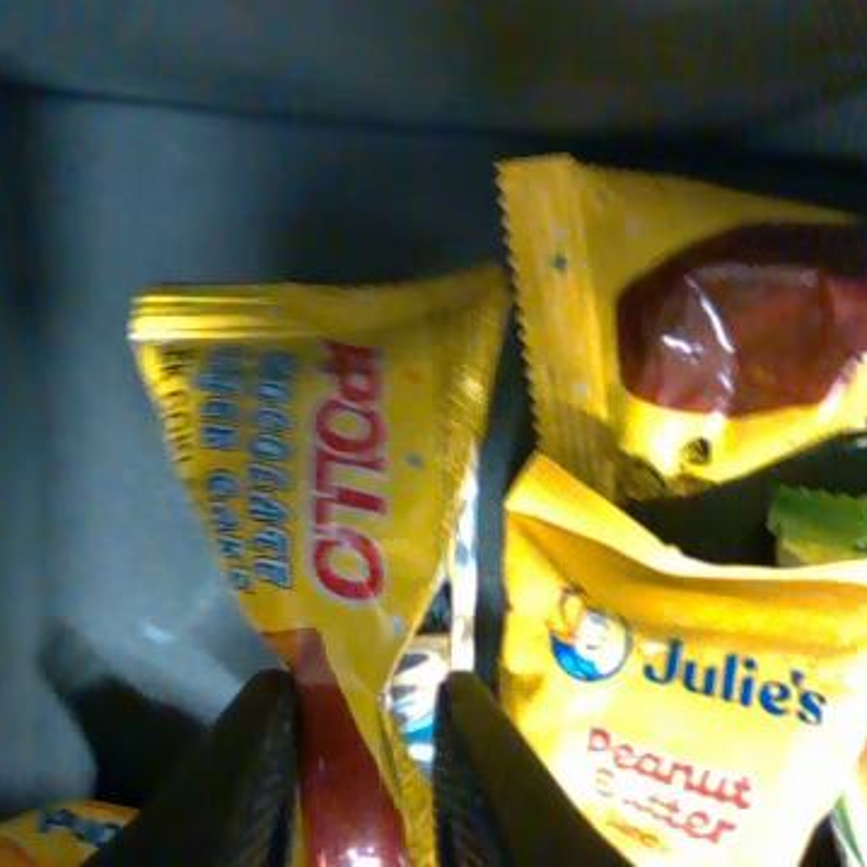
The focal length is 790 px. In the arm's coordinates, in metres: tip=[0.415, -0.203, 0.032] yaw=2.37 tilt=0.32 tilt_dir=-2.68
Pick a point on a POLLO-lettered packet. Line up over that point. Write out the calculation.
POLLO-lettered packet: at (307, 481)
Where the gripper would land: (353, 711)
Error right in the image ≈ -0.005 m
Error up in the image ≈ 0.028 m
Image right, in the arm's axes = (cos(yaw), sin(yaw)) = (cos(2.37), sin(2.37)) = (-0.717, 0.697)
Image up, in the arm's axes = (-sin(yaw), cos(yaw)) = (-0.697, -0.717)
Move = error right × image right + error up × image up = -0.005 × (-0.717, 0.697) + 0.028 × (-0.697, -0.717) = (-0.016, -0.024) m
New position = tip + move = (0.415, -0.203) + (-0.016, -0.024) = (0.399, -0.227) m
Distance to move = √((-0.016)² + (-0.024)²) = 0.029 m
Lined up to begin with (within 0.02 m)? 0.029 ≥ 0.02, so no
